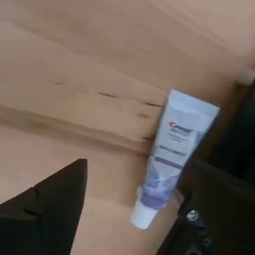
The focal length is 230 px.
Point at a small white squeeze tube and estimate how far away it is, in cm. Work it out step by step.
Location: (173, 157)
Opposite edges: (144, 228), (195, 97)
Apparent size = √((195 − 144)² + (228 − 97)²) = 141 px
True size ≈ 10.5 cm
Depth = focal length × true size / apparent size = 230 × 10.5 / 141 = 17.1 cm
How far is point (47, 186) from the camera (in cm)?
7.5
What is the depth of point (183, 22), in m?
0.144
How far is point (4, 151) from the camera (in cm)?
14.3
